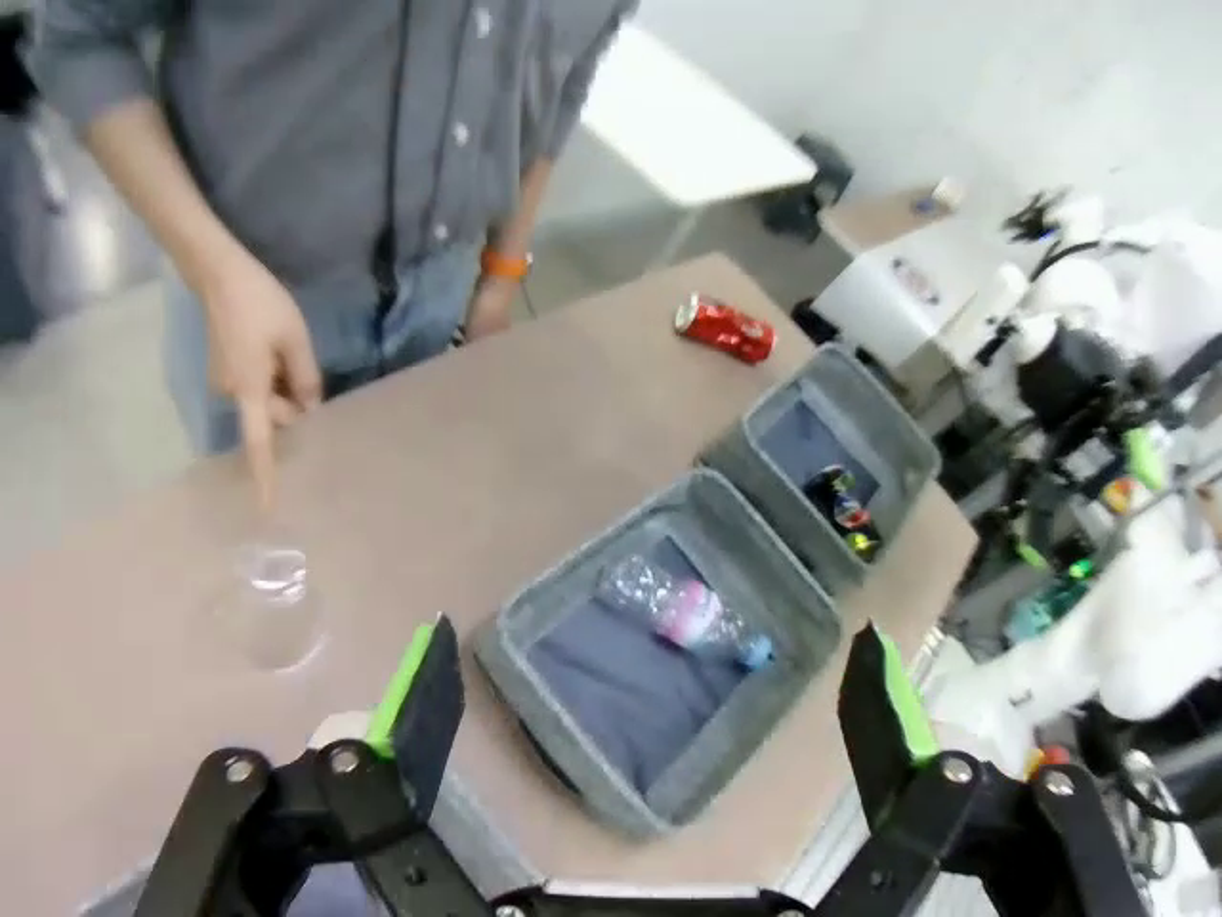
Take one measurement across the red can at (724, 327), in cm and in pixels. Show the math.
Actual span ≈ 13.3 cm
Endpoints: (678, 308), (771, 347)
Span in pixels = √((771 − 678)² + (347 − 308)²) = 101 px
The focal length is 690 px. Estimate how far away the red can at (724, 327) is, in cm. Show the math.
Distance = focal length × actual span ÷ span in pixels = 690 × 13.3 ÷ 101 = 90.9 cm
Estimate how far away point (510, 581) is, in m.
0.597
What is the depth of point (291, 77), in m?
0.393
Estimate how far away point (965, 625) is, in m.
2.096
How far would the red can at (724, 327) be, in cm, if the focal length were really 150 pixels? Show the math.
Distance = focal length × actual span ÷ span in pixels = 150 × 13.3 ÷ 101 = 19.8 cm
